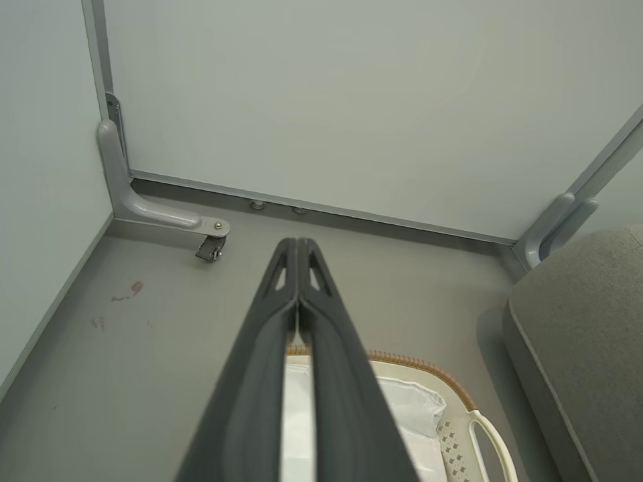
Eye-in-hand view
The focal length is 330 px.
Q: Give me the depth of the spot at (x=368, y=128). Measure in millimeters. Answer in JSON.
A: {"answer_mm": 624}
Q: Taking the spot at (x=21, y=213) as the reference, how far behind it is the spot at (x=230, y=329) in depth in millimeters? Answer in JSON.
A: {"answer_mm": 244}
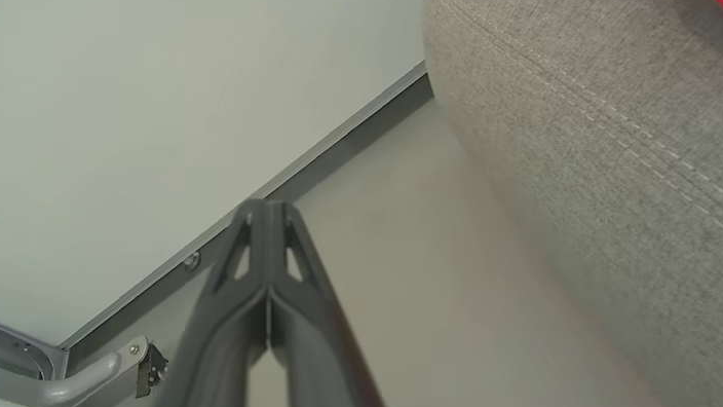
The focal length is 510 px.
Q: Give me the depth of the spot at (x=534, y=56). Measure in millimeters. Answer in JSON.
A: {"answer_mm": 269}
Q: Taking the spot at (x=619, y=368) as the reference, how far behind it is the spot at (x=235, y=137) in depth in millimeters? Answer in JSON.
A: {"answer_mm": 202}
